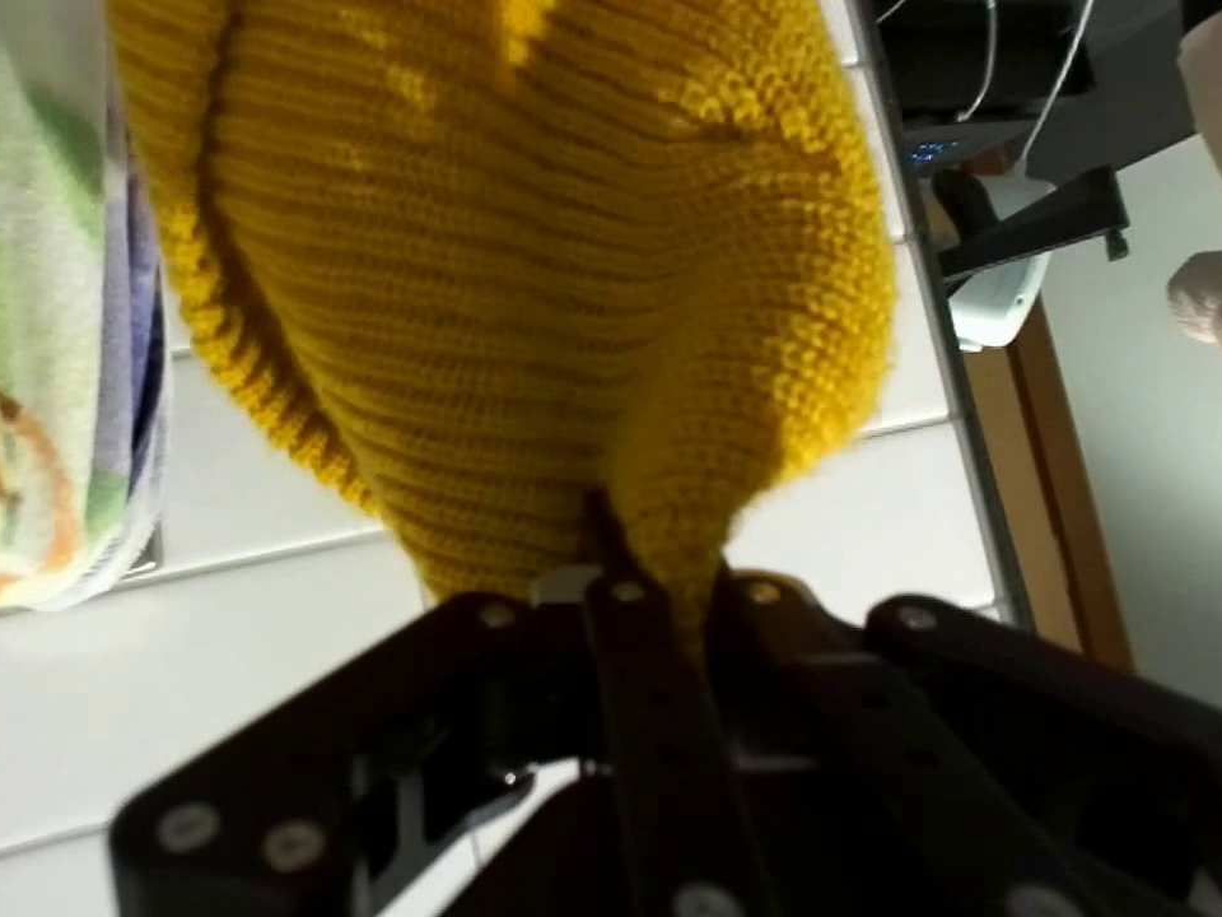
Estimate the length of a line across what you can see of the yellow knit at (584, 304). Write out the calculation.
Real size ≈ 11.6 cm
Edges: (183, 304), (892, 304)
Apparent size = 892 - 183 = 709 px
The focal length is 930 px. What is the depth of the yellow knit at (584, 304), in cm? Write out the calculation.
Depth = focal length · real size / apparent size = 930 · 11.6 / 709 = 15.2 cm
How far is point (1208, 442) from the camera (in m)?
1.92
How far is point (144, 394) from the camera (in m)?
0.28
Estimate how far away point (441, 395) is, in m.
0.15
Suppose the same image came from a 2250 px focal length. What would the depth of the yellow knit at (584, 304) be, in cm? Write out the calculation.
Depth = focal length · real size / apparent size = 2250 · 11.6 / 709 = 36.8 cm
